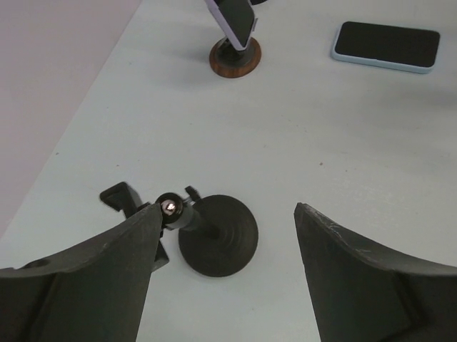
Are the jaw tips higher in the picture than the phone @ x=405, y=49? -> no
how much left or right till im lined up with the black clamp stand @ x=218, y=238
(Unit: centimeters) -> left 1.5 cm
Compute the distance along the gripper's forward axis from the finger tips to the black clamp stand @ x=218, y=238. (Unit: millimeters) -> 88 mm
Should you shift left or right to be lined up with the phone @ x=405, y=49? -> right
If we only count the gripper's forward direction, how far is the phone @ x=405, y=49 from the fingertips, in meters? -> 0.334 m
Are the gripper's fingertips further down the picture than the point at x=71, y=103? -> yes
